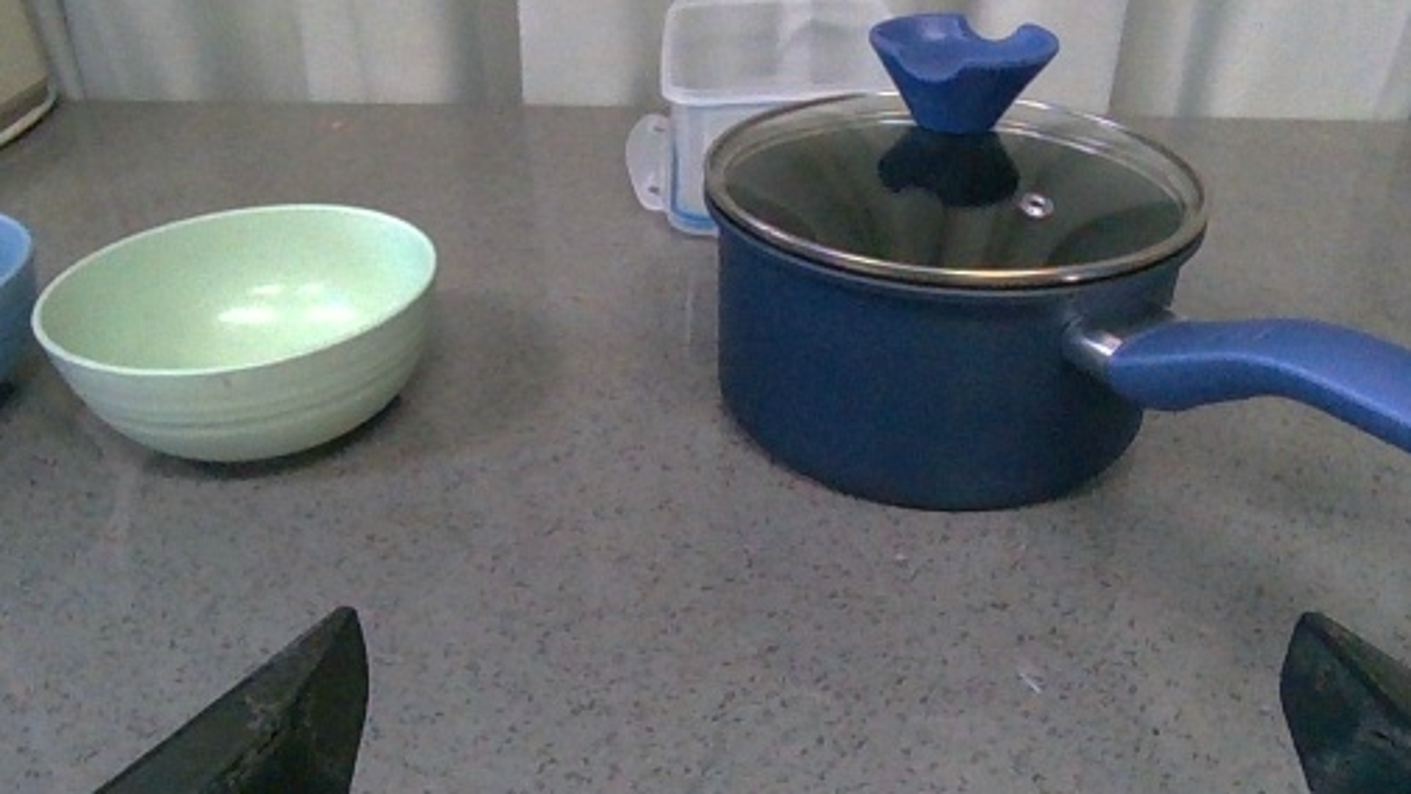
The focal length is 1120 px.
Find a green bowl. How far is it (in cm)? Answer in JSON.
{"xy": [238, 334], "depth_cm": 43.0}
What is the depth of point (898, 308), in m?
0.319
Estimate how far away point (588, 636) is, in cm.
31.3
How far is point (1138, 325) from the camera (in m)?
0.323
